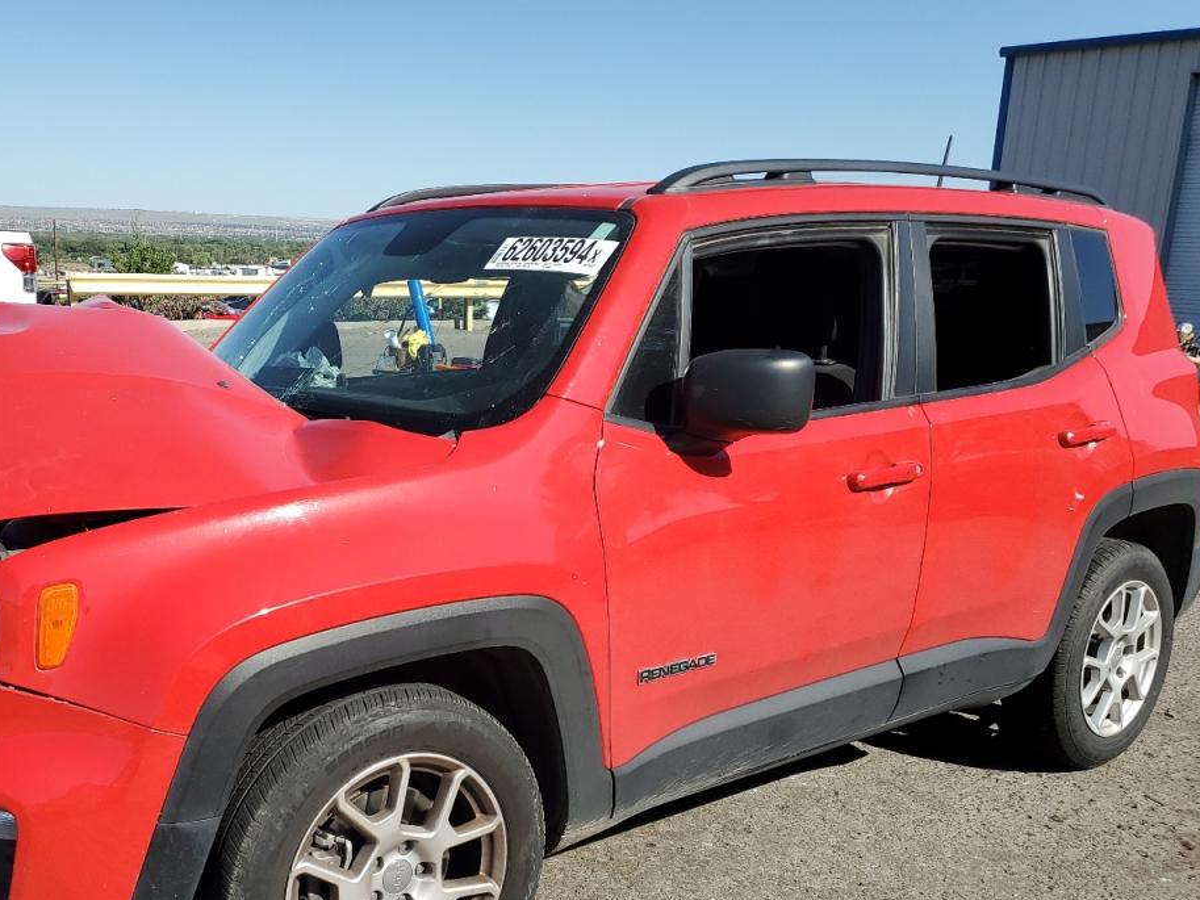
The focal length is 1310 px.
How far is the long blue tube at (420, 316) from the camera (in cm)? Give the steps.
Edge pixels: (416, 279), (425, 345)
Physical size ~ 17.8 cm
Apparent size = sqrt((425 - 416)**2 + (345 - 279)**2) = 67 px
Distance from the camera = focal length * physical size / apparent size = 1310 * 17.8 / 67 = 348.0 cm
